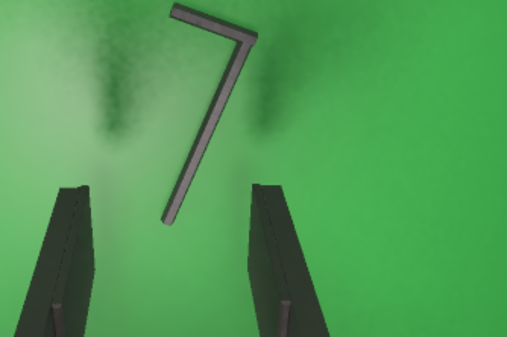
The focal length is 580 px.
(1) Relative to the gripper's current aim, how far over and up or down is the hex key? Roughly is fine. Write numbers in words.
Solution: right eleven millimetres, then up thirteen millimetres
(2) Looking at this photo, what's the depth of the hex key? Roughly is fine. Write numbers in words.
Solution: one hundred thirty-five millimetres
